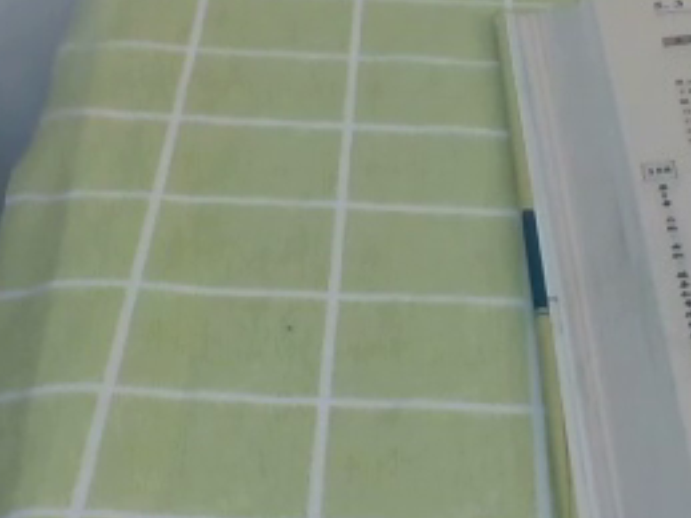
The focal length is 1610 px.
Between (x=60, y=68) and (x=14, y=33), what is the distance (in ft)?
0.362

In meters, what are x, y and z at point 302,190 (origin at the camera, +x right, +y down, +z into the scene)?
(-0.011, -0.018, 0.433)

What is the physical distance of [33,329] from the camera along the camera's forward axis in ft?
1.254

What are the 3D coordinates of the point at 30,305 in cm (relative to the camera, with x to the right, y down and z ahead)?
(-7.4, 1.1, 39.0)

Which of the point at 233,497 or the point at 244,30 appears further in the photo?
the point at 244,30

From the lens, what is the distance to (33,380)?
1.204 feet

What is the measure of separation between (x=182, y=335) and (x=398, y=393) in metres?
0.054

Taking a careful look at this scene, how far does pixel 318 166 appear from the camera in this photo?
0.442 meters

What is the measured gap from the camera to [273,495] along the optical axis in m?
0.340

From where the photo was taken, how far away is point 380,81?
18.90 inches

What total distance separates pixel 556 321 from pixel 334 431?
65 millimetres

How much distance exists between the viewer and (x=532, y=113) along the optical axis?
1.526 ft

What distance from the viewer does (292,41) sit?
49.7cm

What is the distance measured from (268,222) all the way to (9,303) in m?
0.069

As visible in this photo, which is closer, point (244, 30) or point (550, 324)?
point (550, 324)

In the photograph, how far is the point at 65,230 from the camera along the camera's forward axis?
41.4cm

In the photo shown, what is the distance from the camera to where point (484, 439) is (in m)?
0.355

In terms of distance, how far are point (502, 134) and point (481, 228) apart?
0.156 feet

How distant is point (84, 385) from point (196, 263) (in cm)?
5.3

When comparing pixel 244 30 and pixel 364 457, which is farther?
pixel 244 30

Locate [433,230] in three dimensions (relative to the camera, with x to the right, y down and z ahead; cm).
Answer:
(2.3, -0.7, 42.0)
